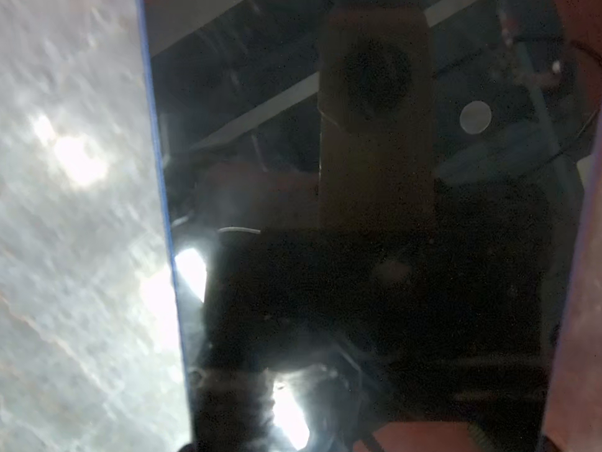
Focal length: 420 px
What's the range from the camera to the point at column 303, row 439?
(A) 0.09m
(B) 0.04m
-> A
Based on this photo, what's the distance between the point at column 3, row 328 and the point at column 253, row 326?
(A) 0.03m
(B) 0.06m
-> B
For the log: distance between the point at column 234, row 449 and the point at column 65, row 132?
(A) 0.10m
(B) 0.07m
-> B
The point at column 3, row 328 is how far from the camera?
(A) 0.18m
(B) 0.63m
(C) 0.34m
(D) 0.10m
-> D
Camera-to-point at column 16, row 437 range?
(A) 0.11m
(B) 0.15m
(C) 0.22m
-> A
